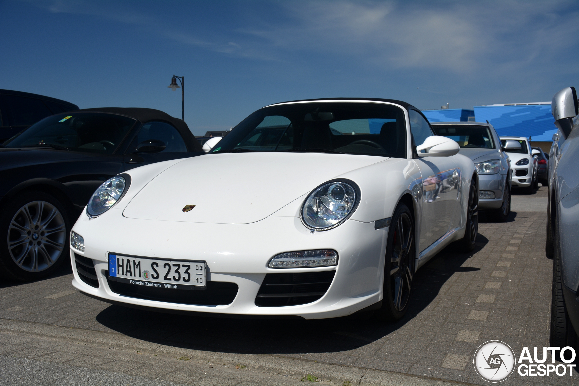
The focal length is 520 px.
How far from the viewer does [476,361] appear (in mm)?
2533

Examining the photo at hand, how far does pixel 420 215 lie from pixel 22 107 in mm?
5526

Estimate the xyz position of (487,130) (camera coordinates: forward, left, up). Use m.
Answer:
(8.43, -3.18, 1.01)

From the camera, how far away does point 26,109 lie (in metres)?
6.73

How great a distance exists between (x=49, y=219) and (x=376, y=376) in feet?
9.79

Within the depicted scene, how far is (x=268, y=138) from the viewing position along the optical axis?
396 centimetres

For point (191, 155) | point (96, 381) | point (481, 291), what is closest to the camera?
point (96, 381)

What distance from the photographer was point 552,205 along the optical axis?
349 centimetres

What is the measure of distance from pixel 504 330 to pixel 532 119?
3926 centimetres

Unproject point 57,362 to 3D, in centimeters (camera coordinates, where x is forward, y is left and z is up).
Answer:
(254, 113, -82)

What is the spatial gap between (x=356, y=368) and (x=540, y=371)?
33.1 inches

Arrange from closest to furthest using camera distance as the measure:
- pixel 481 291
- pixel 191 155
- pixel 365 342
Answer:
pixel 365 342, pixel 481 291, pixel 191 155

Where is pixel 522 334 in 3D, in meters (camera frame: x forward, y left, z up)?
(2.87, -1.28, -0.78)

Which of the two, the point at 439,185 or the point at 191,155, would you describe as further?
the point at 191,155

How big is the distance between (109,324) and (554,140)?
4.43 m

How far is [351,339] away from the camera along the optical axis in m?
2.82

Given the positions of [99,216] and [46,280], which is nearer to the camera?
[99,216]

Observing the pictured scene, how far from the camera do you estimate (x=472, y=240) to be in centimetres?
520

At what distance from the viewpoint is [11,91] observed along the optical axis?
21.8 ft

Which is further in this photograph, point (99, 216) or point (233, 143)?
point (233, 143)

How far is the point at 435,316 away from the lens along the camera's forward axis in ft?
10.6

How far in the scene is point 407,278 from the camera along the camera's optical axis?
10.7 ft

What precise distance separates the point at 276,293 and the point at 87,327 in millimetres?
1273
